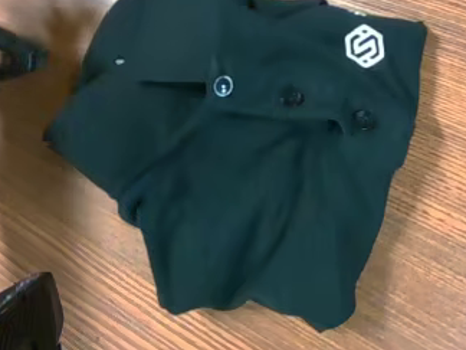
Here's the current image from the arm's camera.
Q1. How far does the black fabric at (245, 173) sit from the gripper fingertips?
A1. 190 mm

